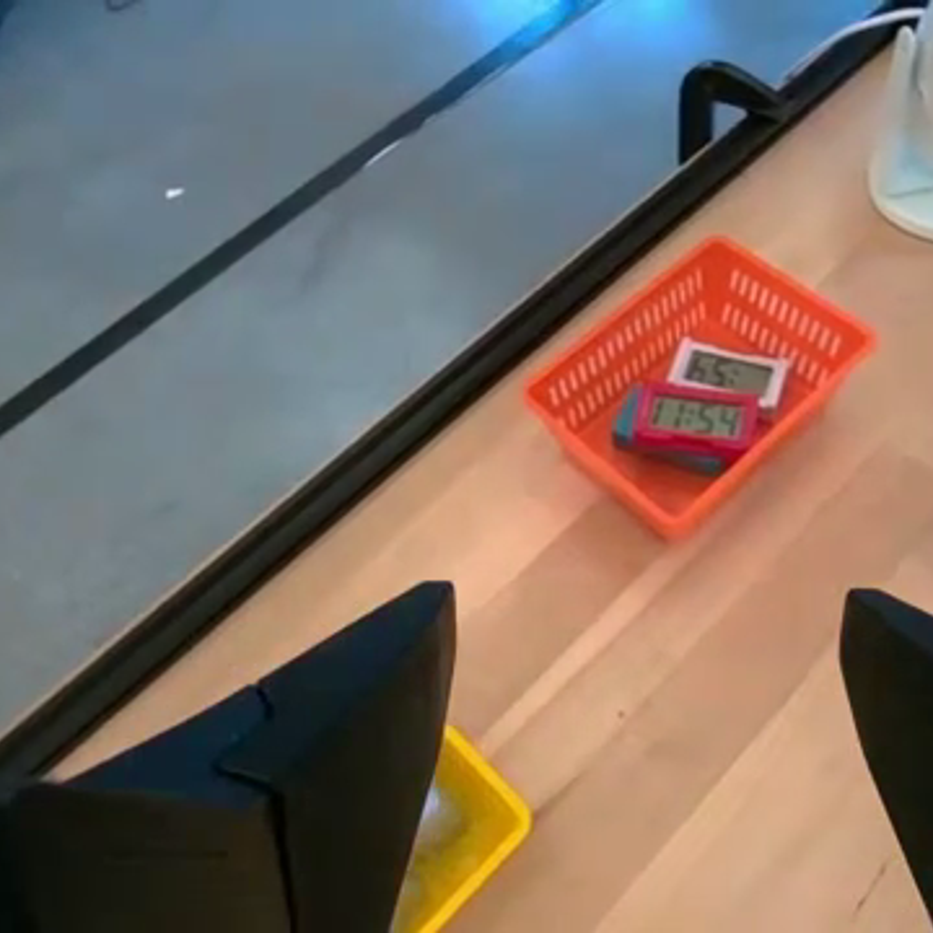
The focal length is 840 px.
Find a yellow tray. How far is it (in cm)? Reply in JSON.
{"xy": [460, 776], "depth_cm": 36.6}
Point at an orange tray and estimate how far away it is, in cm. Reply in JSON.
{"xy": [724, 299], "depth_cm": 48.9}
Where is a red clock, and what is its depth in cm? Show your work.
Location: (695, 418)
Edge pixels: (692, 453), (701, 386)
Span in pixels = √((701 - 692)² + (453 - 386)²) = 68 px
Real span ≈ 3.7 cm
Depth = focal length · real span / span in pixels = 840 · 3.7 / 68 = 45.7 cm
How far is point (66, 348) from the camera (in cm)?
174.3
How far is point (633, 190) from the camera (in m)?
1.824
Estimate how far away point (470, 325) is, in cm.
166.8
